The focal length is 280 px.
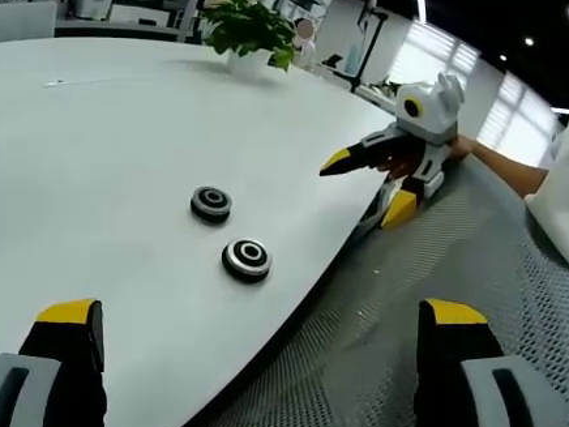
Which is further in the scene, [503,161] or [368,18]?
[368,18]

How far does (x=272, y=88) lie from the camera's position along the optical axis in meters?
0.924

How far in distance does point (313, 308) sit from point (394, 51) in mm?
6035

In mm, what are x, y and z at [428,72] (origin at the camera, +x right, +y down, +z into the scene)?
(3029, -2776, 4562)

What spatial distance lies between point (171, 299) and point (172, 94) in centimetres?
48.6

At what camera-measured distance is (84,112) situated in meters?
0.329

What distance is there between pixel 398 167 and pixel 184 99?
1.455ft

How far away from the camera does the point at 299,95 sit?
0.990 m

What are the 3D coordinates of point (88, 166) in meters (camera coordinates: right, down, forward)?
(-0.225, -0.047, 0.255)

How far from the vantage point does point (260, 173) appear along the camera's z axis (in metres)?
0.401

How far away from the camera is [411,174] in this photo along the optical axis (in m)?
0.310

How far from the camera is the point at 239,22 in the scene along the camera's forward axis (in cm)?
73.8

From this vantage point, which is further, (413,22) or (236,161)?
(413,22)

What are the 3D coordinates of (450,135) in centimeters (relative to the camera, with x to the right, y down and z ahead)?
(20.6, -8.9, 28.4)

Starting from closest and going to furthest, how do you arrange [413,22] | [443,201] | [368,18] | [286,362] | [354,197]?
[286,362] → [443,201] → [354,197] → [368,18] → [413,22]

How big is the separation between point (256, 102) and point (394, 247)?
0.561m

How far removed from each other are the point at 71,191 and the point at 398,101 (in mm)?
383

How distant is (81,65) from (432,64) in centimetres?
596.8

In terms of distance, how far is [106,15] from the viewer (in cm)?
149.7

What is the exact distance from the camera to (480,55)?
3861 millimetres

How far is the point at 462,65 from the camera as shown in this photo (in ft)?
13.690

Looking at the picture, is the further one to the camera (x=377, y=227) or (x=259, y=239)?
(x=377, y=227)

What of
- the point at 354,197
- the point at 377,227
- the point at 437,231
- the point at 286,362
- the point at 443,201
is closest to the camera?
the point at 286,362
